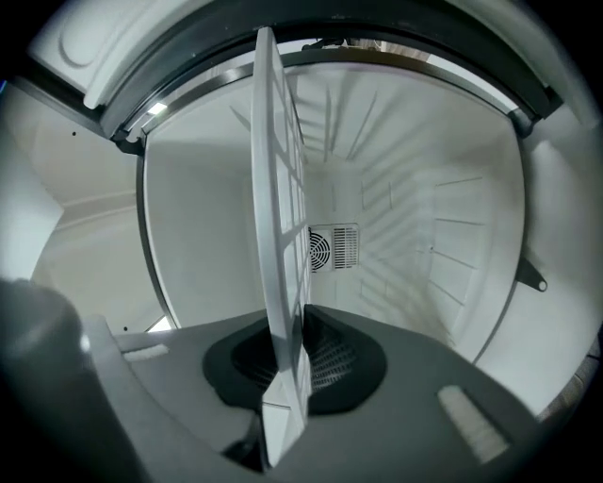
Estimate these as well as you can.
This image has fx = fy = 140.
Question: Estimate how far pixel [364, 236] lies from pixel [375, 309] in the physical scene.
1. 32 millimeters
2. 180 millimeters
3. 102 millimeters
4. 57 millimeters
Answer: 2

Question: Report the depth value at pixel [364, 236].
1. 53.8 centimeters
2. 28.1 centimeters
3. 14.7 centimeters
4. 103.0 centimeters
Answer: 2

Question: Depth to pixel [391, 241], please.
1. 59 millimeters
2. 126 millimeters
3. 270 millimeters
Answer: 3

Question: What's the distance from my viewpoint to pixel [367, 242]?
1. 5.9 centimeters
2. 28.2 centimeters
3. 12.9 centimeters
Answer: 2

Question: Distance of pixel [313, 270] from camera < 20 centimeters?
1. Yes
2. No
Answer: 2

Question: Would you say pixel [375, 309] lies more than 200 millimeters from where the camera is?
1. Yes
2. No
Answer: 1

